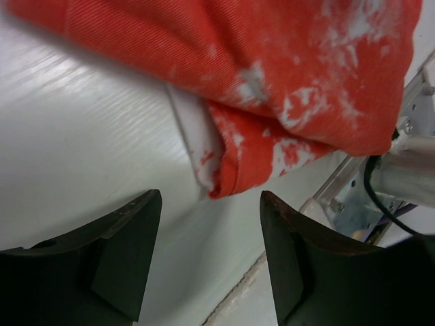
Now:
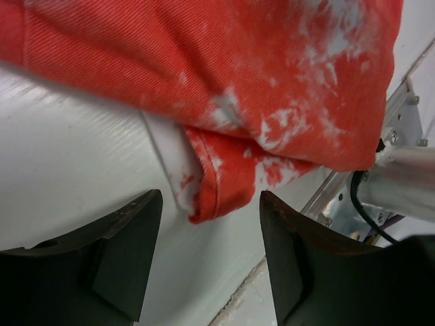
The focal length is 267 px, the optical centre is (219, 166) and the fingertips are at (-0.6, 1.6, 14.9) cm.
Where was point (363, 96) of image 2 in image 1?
[381, 80]
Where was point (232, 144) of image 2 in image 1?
[251, 123]
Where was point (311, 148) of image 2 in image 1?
[330, 129]
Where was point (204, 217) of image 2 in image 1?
[224, 192]
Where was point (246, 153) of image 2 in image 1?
[265, 133]
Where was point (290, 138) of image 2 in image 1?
[310, 117]
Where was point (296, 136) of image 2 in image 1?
[316, 115]
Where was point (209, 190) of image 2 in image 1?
[230, 166]
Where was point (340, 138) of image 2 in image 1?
[358, 120]
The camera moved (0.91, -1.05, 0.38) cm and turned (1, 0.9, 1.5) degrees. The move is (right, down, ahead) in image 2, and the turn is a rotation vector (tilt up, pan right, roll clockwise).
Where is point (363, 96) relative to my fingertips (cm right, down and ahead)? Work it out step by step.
In image 1: (381, 80)
Lens distortion: small
Without the rotation = (381, 80) rotated by (-1, -0.9, -1.5) degrees = (372, 82)
Shift in y = 82 - 96 = -14 px
Pixels from centre = 82 - 166 = -84 px
Depth = (focal length × move down - pixels from centre × move ahead) / shift = (267 × (-1.05) - (-84) × 0.38) / (-14) = (-280.35 - (-31.92)) / (-14) = -248.43 / (-14) = 17.7 cm
Right of the camera ≈ 9.7 cm
Down from the camera ≈ -4.7 cm
Offset = (right, down, depth) - fingertips = (9.7, -4.7, 17.7) - (-0.6, 1.6, 14.9) = (10.3, -6.3, 2.8) cm
Would closing now pinch that exact spot? no
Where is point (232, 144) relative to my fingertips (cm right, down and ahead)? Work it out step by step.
In image 1: (251, 123)
Lens distortion: small
Without the rotation = (251, 123) rotated by (-1, -0.9, -1.5) degrees = (246, 127)
Shift in y = 127 - 144 = -17 px
Pixels from centre = 127 - 166 = -39 px
Depth = (focal length × move down - pixels from centre × move ahead) / shift = (267 × (-1.05) - (-39) × 0.38) / (-17) = (-280.35 - (-14.82)) / (-17) = -265.53 / (-17) = 15.6 cm
Right of the camera = (x - centre x) × depth / focal length = (232 - 219) × 15.6 / 267 = 0.8 cm
Down from the camera = (y - centre y) × depth / focal length = (144 - 166) × 15.6 / 267 = -1.3 cm
Offset = (right, down, depth) - fingertips = (0.8, -1.3, 15.6) - (-0.6, 1.6, 14.9) = (1.4, -2.9, 0.7) cm
Would closing now pinch that exact spot? no
